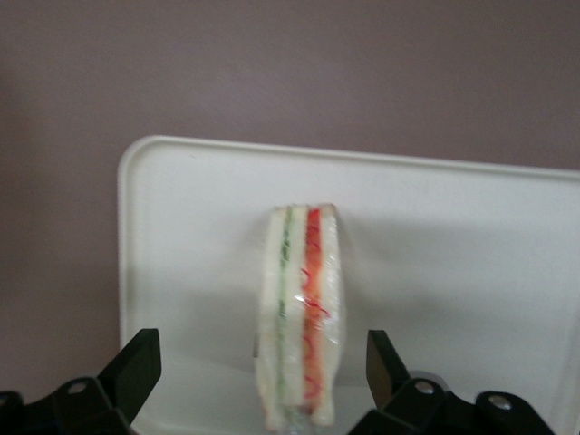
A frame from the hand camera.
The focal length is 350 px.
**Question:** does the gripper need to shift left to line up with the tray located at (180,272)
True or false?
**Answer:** True

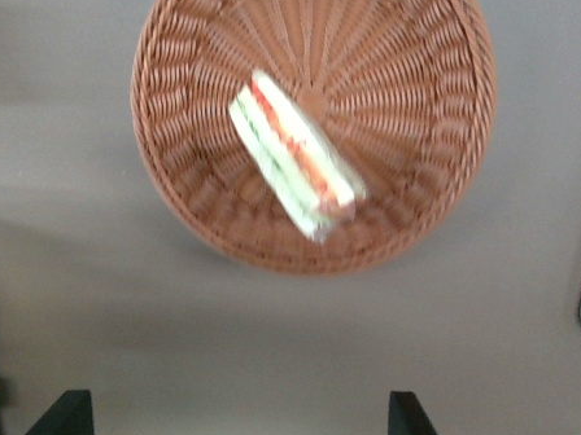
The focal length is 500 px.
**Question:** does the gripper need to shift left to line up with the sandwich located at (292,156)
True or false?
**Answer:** False

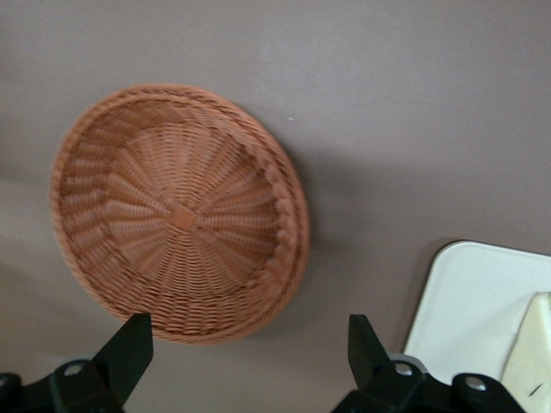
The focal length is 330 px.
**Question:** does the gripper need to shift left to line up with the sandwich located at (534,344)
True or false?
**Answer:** False

